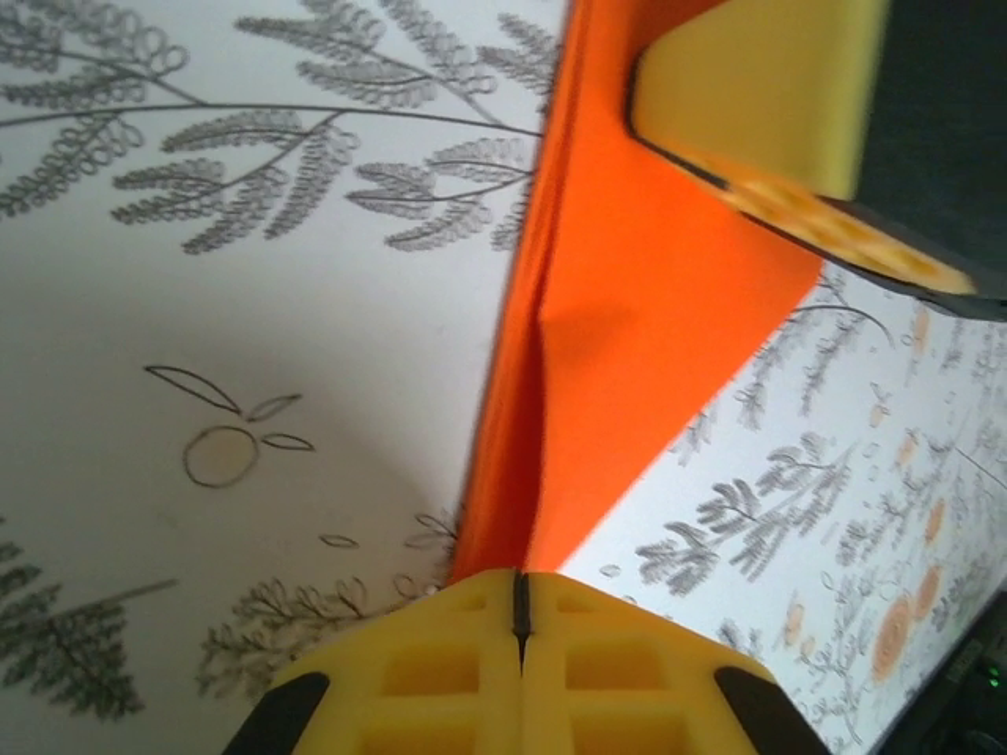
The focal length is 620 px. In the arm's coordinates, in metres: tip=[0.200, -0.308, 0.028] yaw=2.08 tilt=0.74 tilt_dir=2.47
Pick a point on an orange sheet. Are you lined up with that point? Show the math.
Orange sheet: pixel (649, 290)
Spot straight below the gripper: (473, 573)
Error right in the image ≈ 0.042 m
Error up in the image ≈ 0.045 m
Image right, in the arm's axes = (cos(yaw), sin(yaw)) = (cos(2.08), sin(2.08)) = (-0.487, 0.873)
Image up, in the arm's axes = (-sin(yaw), cos(yaw)) = (-0.873, -0.487)
Move = error right × image right + error up × image up = 0.042 × (-0.487, 0.873) + 0.045 × (-0.873, -0.487) = (-0.060, 0.015) m
New position = tip + move = (0.200, -0.308) + (-0.060, 0.015) = (0.140, -0.293) m
Distance to move = √((-0.060)² + 0.015²) = 0.062 m
Lined up (within 0.02 m)? 0.062 ≥ 0.02, so no
